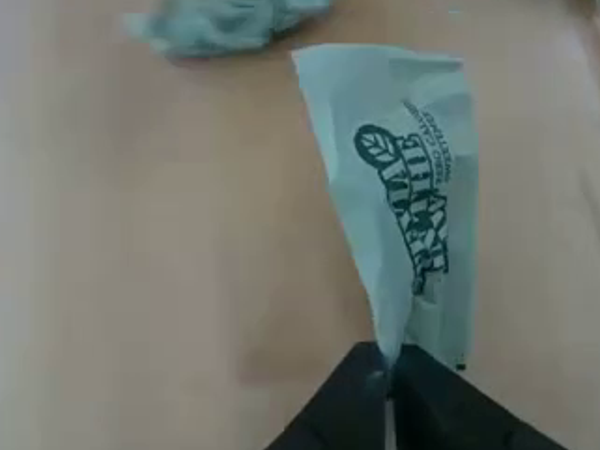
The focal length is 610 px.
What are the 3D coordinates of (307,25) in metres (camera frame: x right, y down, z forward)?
(0.002, -0.048, 0.149)

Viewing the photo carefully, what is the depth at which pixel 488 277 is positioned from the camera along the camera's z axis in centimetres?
12.0

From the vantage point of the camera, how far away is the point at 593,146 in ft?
0.431

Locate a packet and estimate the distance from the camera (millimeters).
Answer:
[408, 185], 108 millimeters

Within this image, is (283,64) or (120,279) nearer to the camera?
(120,279)

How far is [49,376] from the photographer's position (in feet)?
0.379

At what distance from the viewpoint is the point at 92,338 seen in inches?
4.66

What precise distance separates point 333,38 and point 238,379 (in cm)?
8.3

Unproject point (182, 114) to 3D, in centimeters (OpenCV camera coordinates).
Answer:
(-2.6, -2.5, 14.0)

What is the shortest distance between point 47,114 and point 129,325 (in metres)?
0.055

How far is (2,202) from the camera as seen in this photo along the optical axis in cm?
13.2

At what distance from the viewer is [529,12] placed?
14.8 centimetres

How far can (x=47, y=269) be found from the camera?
0.411 ft

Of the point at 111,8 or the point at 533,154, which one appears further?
the point at 111,8

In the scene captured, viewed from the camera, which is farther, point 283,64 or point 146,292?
point 283,64

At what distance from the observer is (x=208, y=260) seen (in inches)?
4.89

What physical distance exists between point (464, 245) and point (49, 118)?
96mm
